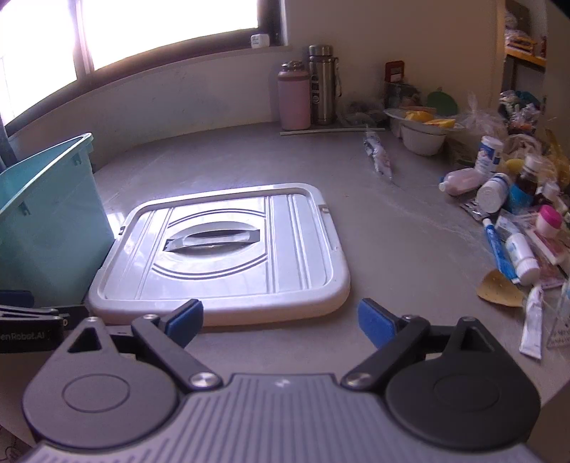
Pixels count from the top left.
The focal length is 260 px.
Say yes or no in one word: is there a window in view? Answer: Yes
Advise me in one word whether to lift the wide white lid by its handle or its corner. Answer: Handle
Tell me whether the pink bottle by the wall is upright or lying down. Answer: The pink bottle is standing upright.
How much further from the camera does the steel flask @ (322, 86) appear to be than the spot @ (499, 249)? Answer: 13.8 inches
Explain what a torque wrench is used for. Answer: A torque wrench is used to tighten bolts or nuts to a specific torque.
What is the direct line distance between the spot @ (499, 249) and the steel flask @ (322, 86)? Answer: 22.8 inches
